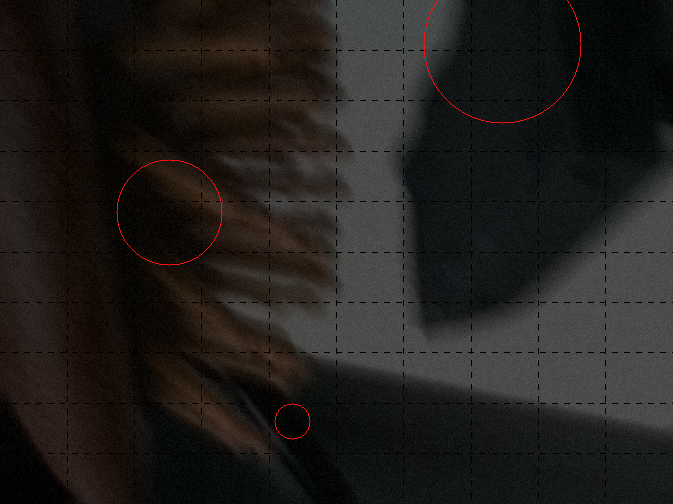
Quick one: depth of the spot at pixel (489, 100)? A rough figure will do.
3 inches
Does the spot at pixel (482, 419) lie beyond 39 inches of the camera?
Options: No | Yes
Yes
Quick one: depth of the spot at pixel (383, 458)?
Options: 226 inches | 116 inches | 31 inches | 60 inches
60 inches
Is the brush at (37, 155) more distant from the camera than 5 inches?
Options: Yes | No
No
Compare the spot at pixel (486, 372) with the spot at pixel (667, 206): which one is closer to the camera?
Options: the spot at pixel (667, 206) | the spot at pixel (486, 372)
the spot at pixel (667, 206)
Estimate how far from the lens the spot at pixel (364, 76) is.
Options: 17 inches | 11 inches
11 inches
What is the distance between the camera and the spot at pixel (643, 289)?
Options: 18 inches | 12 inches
12 inches
